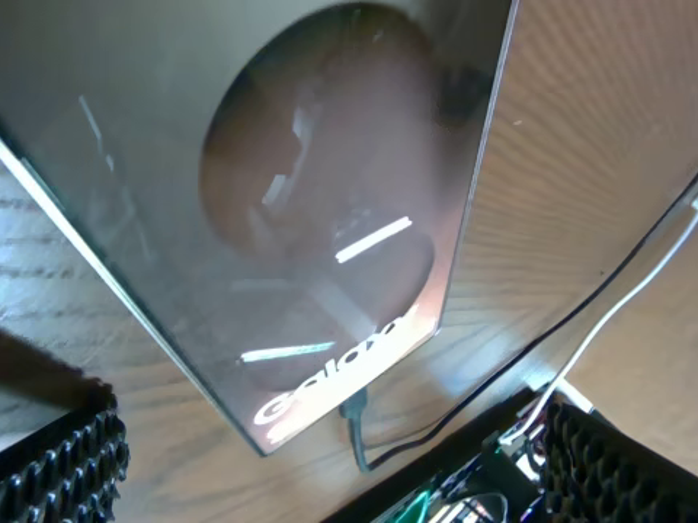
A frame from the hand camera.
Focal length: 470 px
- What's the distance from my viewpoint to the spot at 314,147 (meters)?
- 0.08m
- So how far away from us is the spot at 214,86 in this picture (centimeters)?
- 6cm
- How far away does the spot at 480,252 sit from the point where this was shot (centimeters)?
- 18cm
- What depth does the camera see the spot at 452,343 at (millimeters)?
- 247mm
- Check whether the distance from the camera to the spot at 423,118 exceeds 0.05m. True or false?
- True
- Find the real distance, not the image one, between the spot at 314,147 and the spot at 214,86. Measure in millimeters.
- 22mm
